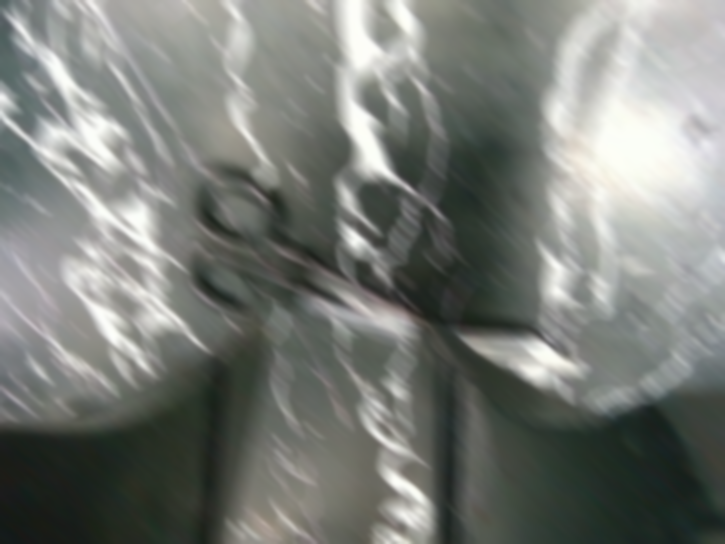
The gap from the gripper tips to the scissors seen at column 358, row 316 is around 1.6 centimetres.
